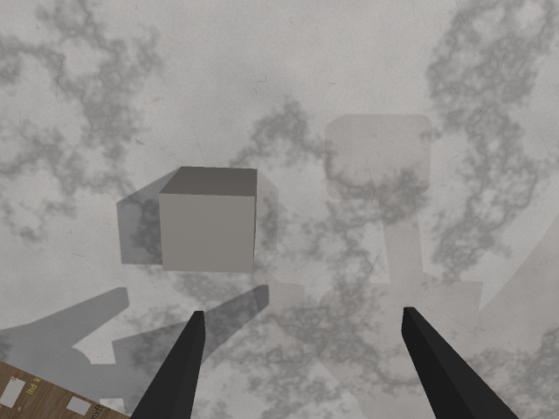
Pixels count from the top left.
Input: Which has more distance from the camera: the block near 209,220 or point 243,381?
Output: point 243,381
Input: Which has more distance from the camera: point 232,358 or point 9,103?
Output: point 232,358
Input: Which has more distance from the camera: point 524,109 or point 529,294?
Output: point 529,294
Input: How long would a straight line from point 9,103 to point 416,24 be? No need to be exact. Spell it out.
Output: six inches
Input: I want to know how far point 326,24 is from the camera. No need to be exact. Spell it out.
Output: six inches
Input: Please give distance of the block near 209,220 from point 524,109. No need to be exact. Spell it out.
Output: five inches
